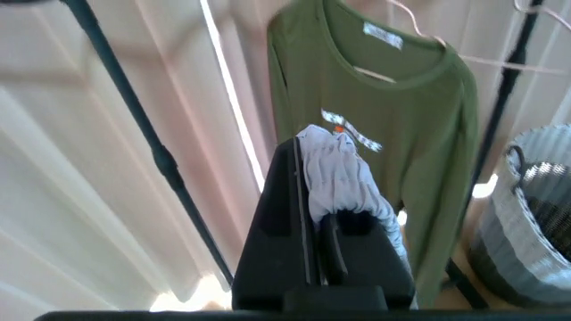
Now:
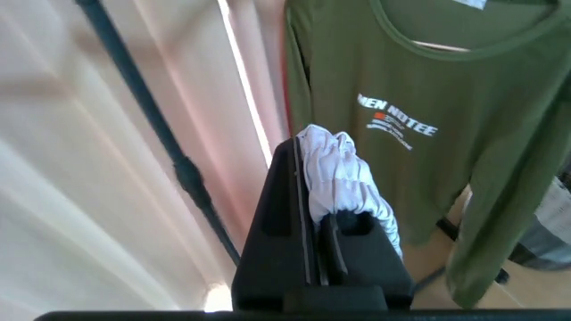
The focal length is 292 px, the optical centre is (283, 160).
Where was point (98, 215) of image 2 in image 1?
[100, 186]
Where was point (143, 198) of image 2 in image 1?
[139, 178]
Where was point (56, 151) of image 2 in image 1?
[69, 130]
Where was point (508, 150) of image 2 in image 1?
[427, 170]
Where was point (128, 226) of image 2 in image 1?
[124, 199]
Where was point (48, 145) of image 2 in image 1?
[64, 125]
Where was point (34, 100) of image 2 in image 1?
[55, 90]
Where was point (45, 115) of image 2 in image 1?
[63, 102]
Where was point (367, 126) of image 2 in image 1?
hidden
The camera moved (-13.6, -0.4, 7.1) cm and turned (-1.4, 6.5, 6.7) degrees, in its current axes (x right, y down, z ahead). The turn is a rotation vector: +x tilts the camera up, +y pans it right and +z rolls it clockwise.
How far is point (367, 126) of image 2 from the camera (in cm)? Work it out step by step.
In image 1: hidden, so can't triangulate
Estimated depth ≈ 52.0 cm
